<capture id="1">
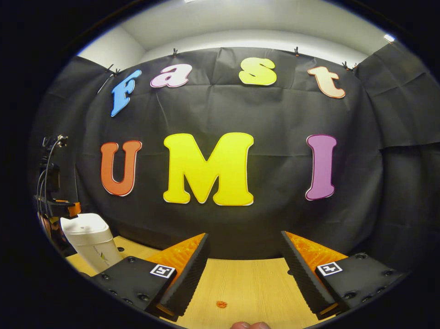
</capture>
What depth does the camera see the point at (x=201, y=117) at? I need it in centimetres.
55
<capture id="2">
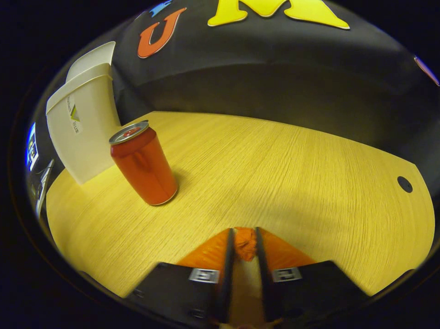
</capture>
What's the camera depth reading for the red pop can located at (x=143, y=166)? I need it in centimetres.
15
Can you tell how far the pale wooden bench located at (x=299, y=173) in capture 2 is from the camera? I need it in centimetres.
20
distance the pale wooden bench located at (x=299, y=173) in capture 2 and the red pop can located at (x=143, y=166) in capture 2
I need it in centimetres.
21
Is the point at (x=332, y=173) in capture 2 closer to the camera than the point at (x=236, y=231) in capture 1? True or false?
True
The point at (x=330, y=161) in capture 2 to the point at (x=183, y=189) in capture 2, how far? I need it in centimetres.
26
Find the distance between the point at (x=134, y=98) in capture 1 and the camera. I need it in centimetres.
58
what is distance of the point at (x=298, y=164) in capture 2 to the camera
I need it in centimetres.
22
